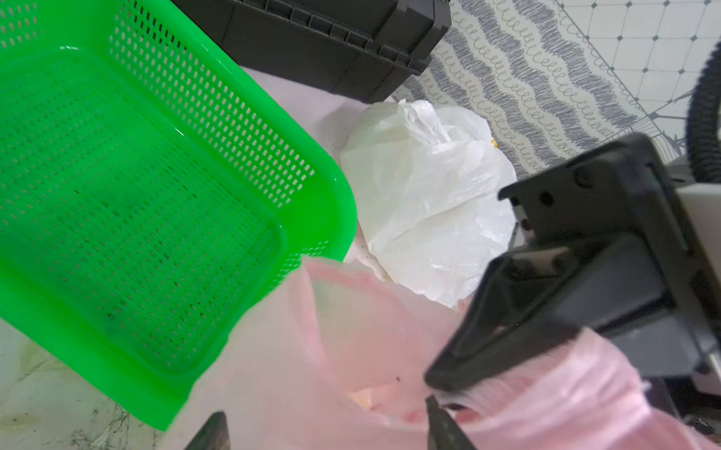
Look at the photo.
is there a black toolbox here Yes
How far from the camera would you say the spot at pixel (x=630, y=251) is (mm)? Roughly 127 millimeters
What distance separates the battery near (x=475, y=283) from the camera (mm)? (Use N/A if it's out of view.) N/A
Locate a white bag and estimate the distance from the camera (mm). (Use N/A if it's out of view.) (x=423, y=194), 430 millimeters
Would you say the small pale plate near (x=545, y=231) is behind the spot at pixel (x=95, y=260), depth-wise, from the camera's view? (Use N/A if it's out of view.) N/A
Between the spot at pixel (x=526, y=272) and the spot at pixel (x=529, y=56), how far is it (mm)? Roughly 583 millimeters
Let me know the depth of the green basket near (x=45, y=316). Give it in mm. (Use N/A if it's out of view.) Roughly 188 millimeters
